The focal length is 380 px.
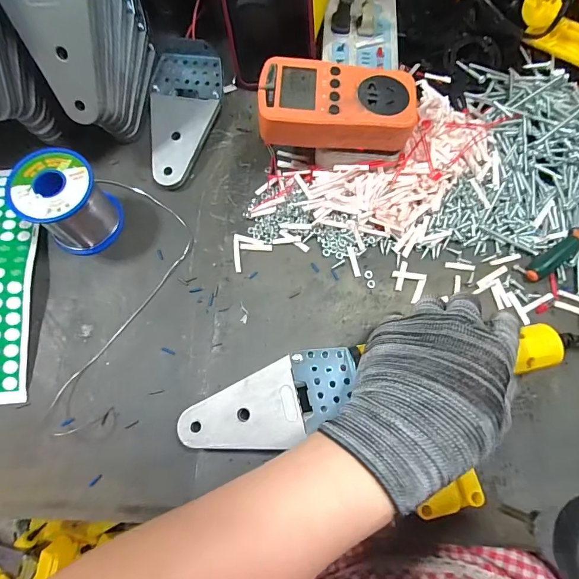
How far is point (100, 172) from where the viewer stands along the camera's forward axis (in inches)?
14.35

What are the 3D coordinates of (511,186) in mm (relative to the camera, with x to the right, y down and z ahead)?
(204, -95, 350)

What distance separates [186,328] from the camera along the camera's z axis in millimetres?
324

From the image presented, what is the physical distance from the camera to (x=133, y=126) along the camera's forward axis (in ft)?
1.23

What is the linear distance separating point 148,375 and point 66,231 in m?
0.15

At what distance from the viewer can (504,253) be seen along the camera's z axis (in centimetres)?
34.1

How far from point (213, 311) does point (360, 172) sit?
0.586 feet

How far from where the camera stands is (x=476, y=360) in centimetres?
21.5

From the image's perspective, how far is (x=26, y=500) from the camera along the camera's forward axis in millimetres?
282

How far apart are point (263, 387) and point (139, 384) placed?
0.344 ft

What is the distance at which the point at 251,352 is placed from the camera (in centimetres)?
31.6

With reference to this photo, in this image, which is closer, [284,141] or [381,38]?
[284,141]

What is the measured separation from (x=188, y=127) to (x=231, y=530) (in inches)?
13.26

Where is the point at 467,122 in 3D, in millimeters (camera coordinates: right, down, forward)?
(168, -157, 359)

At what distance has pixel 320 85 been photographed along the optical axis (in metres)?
0.31

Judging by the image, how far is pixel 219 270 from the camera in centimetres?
34.0

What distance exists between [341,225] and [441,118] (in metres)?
0.13

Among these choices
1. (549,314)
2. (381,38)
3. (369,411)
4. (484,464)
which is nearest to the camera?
(369,411)

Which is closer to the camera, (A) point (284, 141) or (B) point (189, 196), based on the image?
(A) point (284, 141)

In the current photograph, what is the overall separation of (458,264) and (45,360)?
36.3 centimetres

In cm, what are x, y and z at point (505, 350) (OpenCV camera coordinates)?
(12.6, 3.5, 22.1)

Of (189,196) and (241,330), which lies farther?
(189,196)

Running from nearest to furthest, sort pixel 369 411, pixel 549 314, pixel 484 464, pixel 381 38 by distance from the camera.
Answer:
1. pixel 369 411
2. pixel 484 464
3. pixel 549 314
4. pixel 381 38
